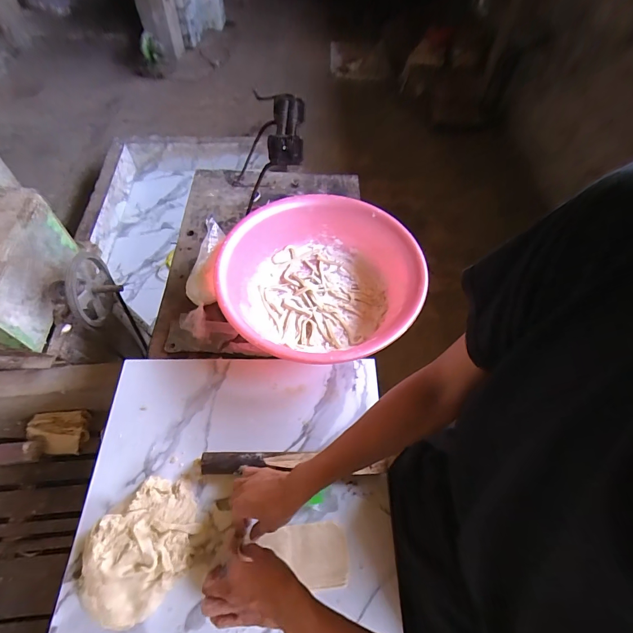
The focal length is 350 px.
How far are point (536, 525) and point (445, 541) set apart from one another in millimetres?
237

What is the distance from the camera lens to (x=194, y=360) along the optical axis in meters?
0.714

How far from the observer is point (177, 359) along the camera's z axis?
0.716m

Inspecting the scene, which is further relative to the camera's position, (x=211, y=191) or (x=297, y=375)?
(x=211, y=191)

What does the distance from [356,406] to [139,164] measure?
235.4cm

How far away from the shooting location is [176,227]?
210.2cm

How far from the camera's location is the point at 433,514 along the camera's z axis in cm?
48.2

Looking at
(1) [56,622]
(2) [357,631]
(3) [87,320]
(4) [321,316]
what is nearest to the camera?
(2) [357,631]

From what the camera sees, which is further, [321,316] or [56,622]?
[321,316]

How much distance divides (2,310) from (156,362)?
0.392 metres

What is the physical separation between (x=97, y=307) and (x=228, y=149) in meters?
1.633

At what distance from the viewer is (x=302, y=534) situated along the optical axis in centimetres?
55.7

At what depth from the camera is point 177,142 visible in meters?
2.212

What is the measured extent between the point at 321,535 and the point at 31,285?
34.51 inches

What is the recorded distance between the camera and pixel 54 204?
86.48 inches

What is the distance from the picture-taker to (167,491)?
0.577m

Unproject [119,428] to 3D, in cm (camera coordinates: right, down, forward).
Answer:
(-35.3, 20.0, 63.4)

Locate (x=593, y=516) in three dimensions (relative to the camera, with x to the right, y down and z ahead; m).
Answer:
(0.163, 0.118, 0.209)

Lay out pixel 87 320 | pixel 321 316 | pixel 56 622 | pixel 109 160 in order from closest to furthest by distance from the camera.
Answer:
pixel 56 622, pixel 321 316, pixel 87 320, pixel 109 160

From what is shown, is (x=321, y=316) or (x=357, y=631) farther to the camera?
(x=321, y=316)

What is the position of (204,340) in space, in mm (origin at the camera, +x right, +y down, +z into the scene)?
(-233, 51, 738)

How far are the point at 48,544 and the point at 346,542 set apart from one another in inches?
31.44

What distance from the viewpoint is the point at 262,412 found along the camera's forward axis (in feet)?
2.161
